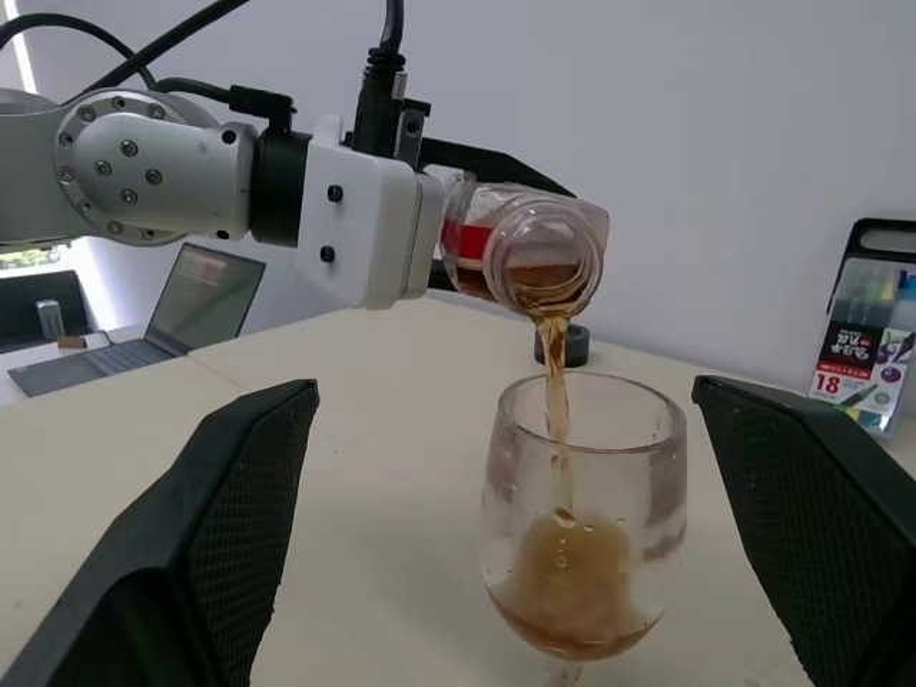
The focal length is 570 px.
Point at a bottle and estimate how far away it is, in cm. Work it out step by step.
Location: (523, 249)
Edge pixels: (442, 231), (601, 269)
Size in the image = √((601 − 442)² + (269 − 231)²) = 163 px
Physical size ≈ 5.2 cm
Distance = focal length × physical size ÷ size in the image = 570 × 5.2 ÷ 163 = 18.2 cm
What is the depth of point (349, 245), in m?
0.172
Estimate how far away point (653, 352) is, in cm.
70.6
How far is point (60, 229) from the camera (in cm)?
21.7
